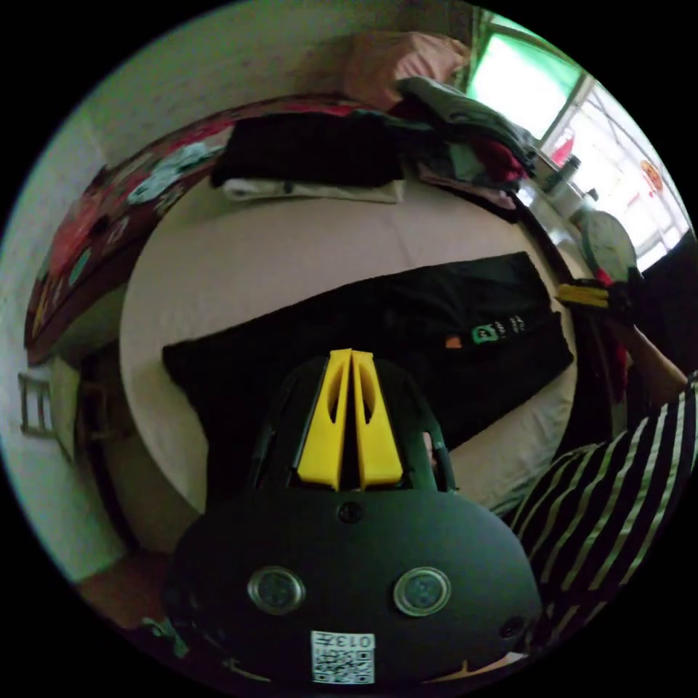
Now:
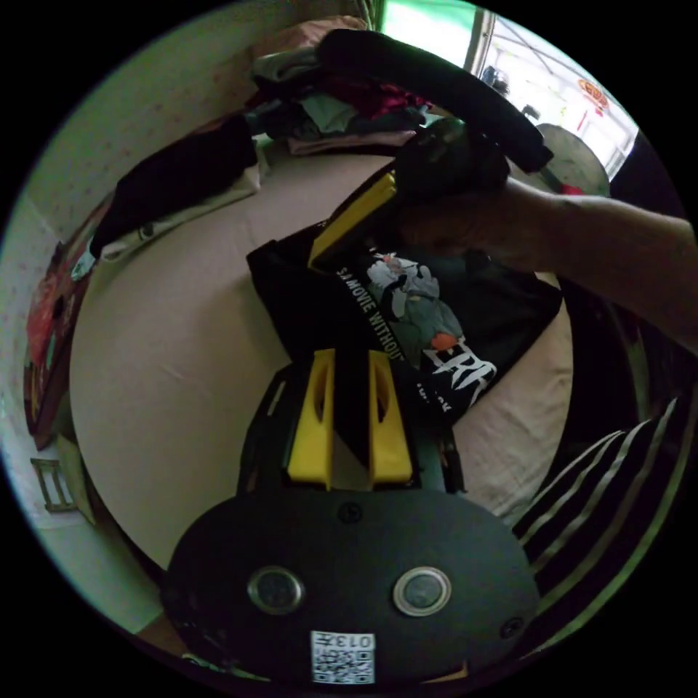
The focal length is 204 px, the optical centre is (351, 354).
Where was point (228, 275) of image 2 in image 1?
[386, 269]
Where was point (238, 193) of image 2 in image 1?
[383, 196]
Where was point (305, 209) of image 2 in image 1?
[439, 239]
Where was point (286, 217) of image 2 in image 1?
[426, 239]
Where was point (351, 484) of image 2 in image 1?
[461, 440]
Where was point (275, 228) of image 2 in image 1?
[419, 246]
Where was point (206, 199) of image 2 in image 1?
[353, 187]
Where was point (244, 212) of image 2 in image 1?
[390, 218]
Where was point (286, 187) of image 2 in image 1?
[420, 210]
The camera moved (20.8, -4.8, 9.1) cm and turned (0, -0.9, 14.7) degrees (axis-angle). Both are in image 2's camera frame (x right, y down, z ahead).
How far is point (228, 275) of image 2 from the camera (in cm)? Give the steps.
Match in image 1: (386, 269)
Lens distortion: too large to triangulate
Estimated depth ≈ 25.5 cm
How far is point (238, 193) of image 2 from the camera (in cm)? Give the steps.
Match in image 1: (383, 196)
Lens distortion: too large to triangulate
Estimated depth ≈ 29.1 cm
